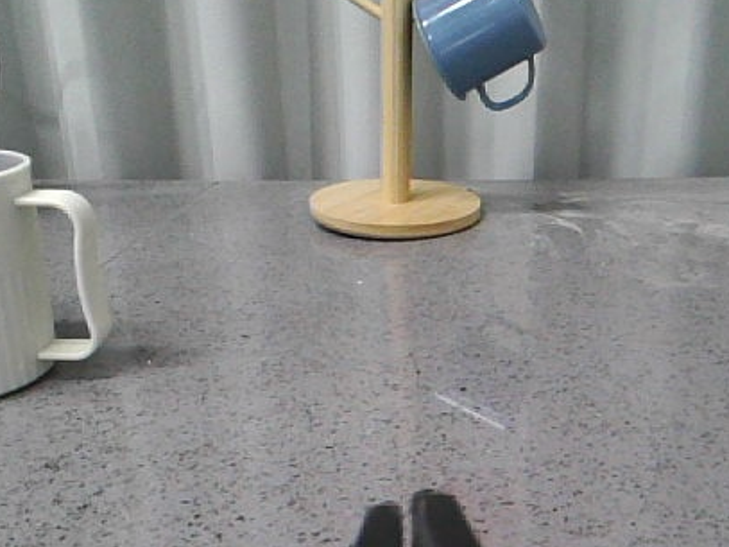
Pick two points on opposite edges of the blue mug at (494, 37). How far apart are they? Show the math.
Physical size ≈ 7.0 cm
Edges: (438, 65), (537, 16)
Apparent size = √((537 - 438)² + (65 - 16)²) = 110 px
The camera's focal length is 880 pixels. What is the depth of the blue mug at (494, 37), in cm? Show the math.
Depth = focal length · physical size / apparent size = 880 · 7.0 / 110 = 56.0 cm
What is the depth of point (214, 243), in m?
0.603
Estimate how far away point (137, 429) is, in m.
0.356
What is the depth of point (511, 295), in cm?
49.3
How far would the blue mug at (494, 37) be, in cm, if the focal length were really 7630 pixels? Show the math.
Depth = focal length · physical size / apparent size = 7630 · 7.0 / 110 = 485.5 cm
